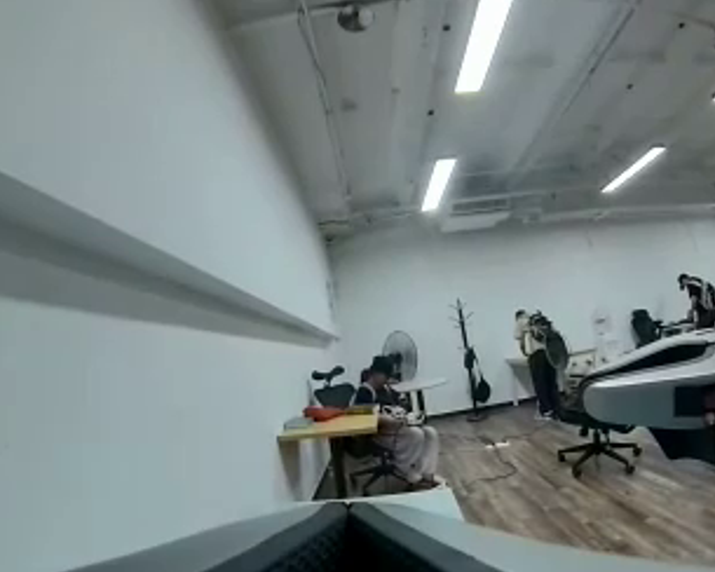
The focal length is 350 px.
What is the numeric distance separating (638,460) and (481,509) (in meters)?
1.35

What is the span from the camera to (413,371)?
16.455ft

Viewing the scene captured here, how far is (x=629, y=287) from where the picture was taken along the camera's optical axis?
17.229ft

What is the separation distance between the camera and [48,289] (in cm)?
59.6

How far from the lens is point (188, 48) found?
1.20 m

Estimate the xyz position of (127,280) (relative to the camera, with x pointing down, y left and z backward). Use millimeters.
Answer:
(-30, 649, -891)

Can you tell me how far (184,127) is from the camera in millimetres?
1105

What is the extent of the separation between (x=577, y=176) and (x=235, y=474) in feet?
19.69

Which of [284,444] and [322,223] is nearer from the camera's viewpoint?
[284,444]

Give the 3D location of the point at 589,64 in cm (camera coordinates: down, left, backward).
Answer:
(-216.0, -218.2, -278.4)

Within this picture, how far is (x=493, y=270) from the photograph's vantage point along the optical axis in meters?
5.48

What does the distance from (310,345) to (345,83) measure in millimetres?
2479

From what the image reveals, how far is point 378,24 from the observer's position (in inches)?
88.52

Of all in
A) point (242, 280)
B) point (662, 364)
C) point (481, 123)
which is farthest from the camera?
point (481, 123)

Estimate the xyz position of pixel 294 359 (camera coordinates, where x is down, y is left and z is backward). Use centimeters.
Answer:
(59.7, 51.6, -277.2)

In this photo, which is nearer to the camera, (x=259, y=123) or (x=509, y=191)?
(x=259, y=123)

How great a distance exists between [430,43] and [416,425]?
2962mm

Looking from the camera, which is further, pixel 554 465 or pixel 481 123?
pixel 481 123

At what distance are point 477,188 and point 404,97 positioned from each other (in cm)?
237.9

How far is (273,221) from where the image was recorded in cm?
223.5

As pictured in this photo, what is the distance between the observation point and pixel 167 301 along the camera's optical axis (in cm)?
109.0

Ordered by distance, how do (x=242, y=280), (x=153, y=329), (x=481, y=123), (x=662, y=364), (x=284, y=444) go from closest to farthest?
(x=662, y=364) → (x=153, y=329) → (x=242, y=280) → (x=284, y=444) → (x=481, y=123)

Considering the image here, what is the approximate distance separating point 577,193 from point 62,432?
21.564 feet
